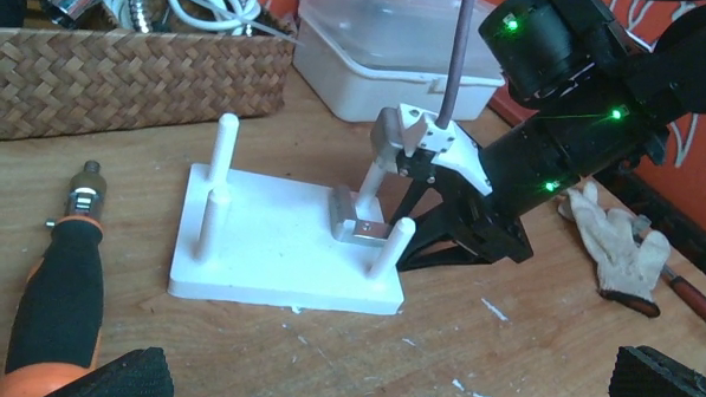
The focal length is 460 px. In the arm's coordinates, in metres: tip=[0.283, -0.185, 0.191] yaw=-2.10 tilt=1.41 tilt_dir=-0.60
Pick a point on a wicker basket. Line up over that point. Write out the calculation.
Wicker basket: at (69, 83)
Where the gripper would land: below the image
Error right in the image ≈ -0.199 m
Error up in the image ≈ 0.252 m
Image right, in the arm's axes = (cos(yaw), sin(yaw)) = (cos(-2.10), sin(-2.10)) = (-0.505, -0.863)
Image up, in the arm's axes = (-sin(yaw), cos(yaw)) = (0.863, -0.505)
Move = error right × image right + error up × image up = -0.199 × (-0.505, -0.863) + 0.252 × (0.863, -0.505) = (0.318, 0.044) m
Goal = tip + move = (0.283, -0.185) + (0.318, 0.044) = (0.601, -0.141) m
Distance to move = √(0.318² + 0.044²) = 0.321 m
Lined up before the move (within 0.02 m)? 0.321 ≥ 0.02, so no
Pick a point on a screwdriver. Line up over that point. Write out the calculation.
Screwdriver: at (53, 344)
Where the gripper would land: below the image
Error right in the image ≈ -0.111 m
Error up in the image ≈ 0.072 m
Image right, in the arm's axes = (cos(yaw), sin(yaw)) = (cos(-2.10), sin(-2.10)) = (-0.505, -0.863)
Image up, in the arm's axes = (-sin(yaw), cos(yaw)) = (0.863, -0.505)
Move = error right × image right + error up × image up = -0.111 × (-0.505, -0.863) + 0.072 × (0.863, -0.505) = (0.118, 0.059) m
Goal = tip + move = (0.283, -0.185) + (0.118, 0.059) = (0.401, -0.126) m
Distance to move = √(0.118² + 0.059²) = 0.132 m
Lined up before the move (within 0.02 m)? 0.132 ≥ 0.02, so no
